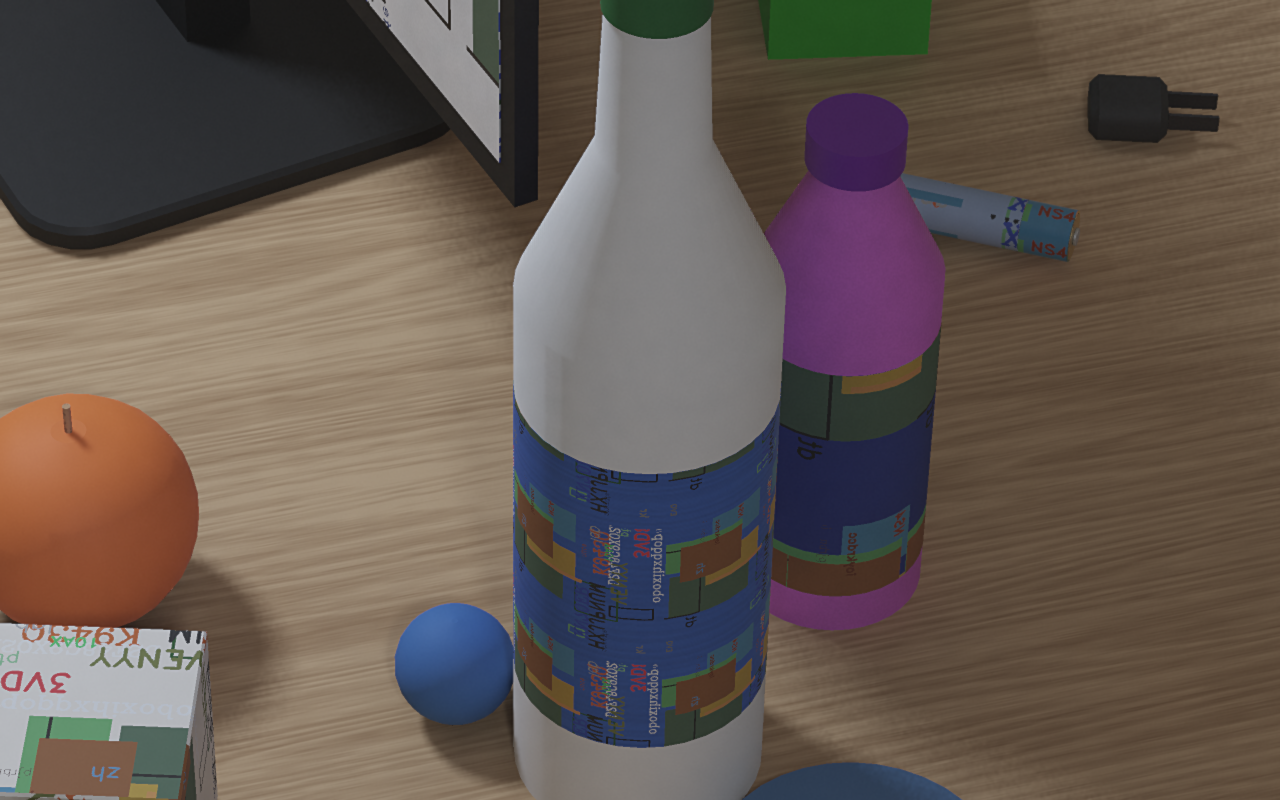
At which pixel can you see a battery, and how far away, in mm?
(995, 218), 1540 mm

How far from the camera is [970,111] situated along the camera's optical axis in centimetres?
160.9

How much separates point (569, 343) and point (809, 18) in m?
0.420

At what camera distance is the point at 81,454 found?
4.476 ft

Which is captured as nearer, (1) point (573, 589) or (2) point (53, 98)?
(1) point (573, 589)

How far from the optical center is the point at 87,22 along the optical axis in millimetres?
1622

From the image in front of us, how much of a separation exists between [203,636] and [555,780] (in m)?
0.117

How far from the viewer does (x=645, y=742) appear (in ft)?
4.318

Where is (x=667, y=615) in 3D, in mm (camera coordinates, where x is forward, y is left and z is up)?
(1282, -8, -62)

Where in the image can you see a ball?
[455,664]

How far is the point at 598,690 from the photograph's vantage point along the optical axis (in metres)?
1.304

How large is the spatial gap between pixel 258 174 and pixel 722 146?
0.166 m

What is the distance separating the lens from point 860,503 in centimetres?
137.6

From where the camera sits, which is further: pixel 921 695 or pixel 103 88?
pixel 103 88

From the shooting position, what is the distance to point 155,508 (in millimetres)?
1368

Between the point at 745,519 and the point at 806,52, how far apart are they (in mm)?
390

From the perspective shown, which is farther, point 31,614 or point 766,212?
point 766,212

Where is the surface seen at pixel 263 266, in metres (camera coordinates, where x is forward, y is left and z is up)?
(1.538, 0.129, 0.046)

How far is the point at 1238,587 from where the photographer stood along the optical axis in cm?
143.0
